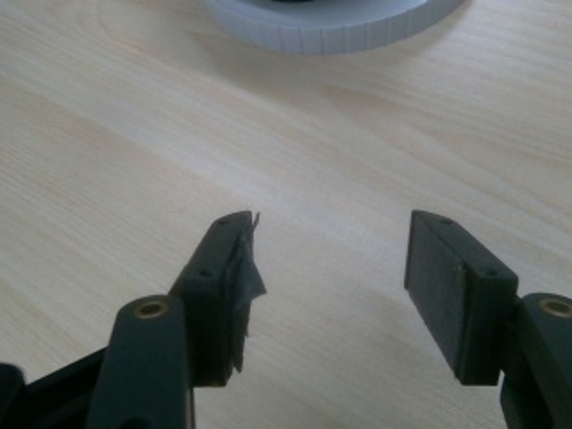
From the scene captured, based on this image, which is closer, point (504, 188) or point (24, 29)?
point (504, 188)

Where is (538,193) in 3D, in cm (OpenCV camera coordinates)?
(9.5, -0.8, 14.2)

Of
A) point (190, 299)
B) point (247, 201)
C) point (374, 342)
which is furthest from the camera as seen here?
point (247, 201)

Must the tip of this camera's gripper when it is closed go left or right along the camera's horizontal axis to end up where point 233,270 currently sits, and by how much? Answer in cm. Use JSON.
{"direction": "left", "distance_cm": 2.2}

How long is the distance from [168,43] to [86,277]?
12.7 cm

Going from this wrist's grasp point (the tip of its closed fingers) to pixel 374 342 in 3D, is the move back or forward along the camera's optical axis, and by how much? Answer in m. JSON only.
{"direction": "forward", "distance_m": 0.019}

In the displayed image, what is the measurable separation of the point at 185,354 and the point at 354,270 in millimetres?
93

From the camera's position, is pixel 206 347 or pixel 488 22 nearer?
pixel 206 347

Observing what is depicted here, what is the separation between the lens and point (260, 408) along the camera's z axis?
13.0 cm

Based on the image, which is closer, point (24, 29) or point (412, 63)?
point (412, 63)

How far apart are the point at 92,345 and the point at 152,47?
5.95 inches

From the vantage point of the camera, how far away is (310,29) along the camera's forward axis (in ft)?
0.582

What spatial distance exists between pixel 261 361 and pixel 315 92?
0.118 m

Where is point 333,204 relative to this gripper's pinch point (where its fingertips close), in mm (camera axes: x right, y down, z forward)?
(7, -10, 42)

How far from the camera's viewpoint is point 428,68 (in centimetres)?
17.3

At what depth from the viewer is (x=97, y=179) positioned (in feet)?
0.588

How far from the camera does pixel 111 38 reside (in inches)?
8.53

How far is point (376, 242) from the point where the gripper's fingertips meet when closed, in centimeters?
4.0

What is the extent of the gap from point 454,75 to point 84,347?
0.189 metres

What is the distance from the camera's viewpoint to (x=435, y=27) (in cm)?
18.2

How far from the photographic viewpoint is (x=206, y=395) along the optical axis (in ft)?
0.441

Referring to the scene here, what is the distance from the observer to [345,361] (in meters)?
0.131

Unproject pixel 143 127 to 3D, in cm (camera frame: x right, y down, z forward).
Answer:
(-6.8, -4.1, 18.7)

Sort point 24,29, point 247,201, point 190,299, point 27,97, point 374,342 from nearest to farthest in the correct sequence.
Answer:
point 190,299 → point 374,342 → point 247,201 → point 27,97 → point 24,29

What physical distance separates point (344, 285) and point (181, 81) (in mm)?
129

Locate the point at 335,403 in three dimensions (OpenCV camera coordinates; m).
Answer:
(0.016, 0.062, 0.127)

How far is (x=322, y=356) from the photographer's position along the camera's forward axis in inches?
5.23
